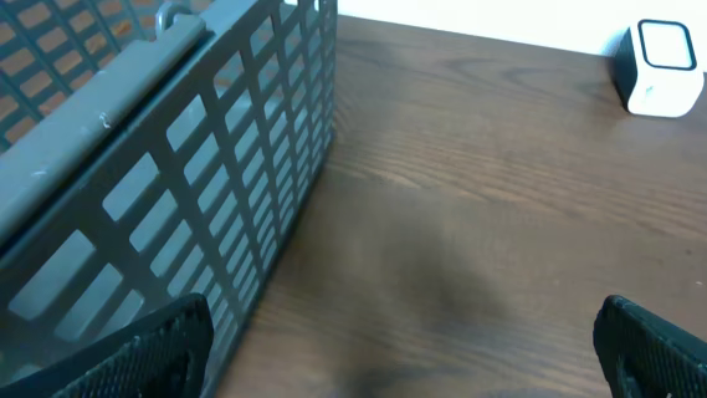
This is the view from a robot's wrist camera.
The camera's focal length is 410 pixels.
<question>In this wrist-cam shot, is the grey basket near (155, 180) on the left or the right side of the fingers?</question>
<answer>left</answer>
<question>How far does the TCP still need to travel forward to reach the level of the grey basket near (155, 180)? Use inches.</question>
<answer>2.6</answer>
